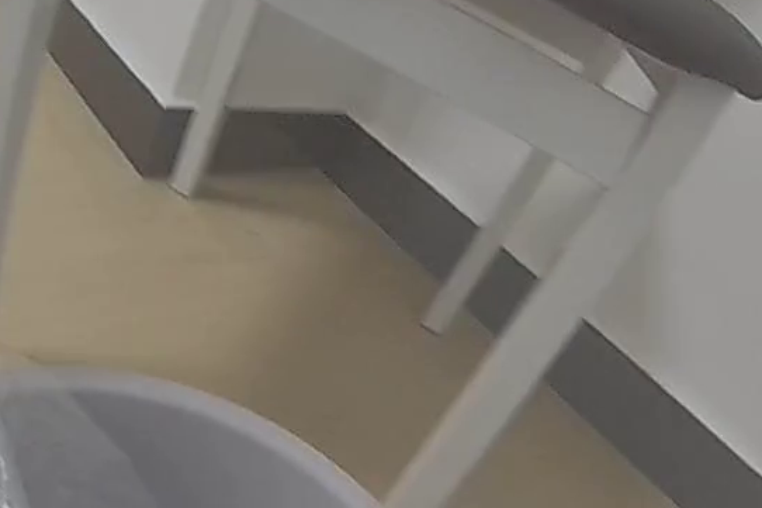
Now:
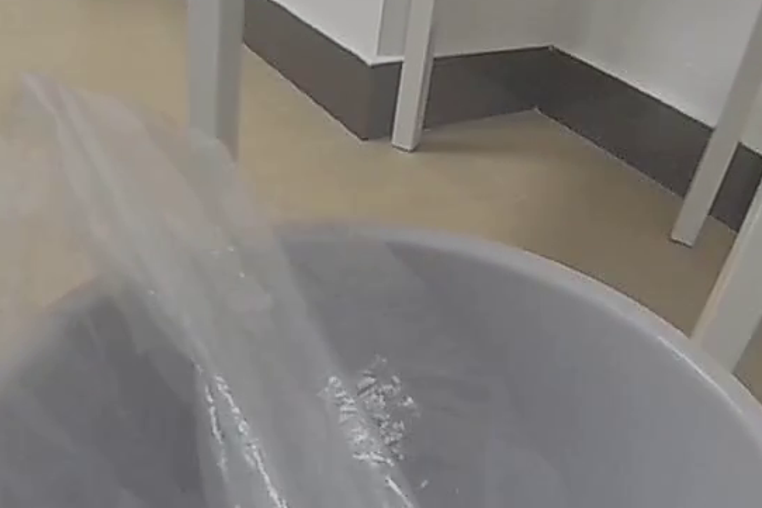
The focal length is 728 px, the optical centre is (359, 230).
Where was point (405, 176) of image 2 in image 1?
[178, 223]
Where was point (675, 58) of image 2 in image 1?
[456, 153]
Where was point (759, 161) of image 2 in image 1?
[518, 272]
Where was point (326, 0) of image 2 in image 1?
[133, 35]
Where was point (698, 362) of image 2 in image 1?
out of view
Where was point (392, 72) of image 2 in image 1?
[184, 117]
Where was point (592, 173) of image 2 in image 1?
[359, 247]
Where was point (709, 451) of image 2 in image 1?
out of view
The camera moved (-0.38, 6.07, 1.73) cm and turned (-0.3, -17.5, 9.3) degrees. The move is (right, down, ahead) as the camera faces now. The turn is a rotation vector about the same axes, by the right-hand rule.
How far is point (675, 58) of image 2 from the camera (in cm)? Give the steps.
Match in image 1: (456, 153)
Lens distortion: too large to triangulate
Estimated depth ≈ 78.6 cm
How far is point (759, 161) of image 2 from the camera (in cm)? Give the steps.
Match in image 1: (518, 272)
Lens distortion: too large to triangulate
Estimated depth ≈ 72.1 cm
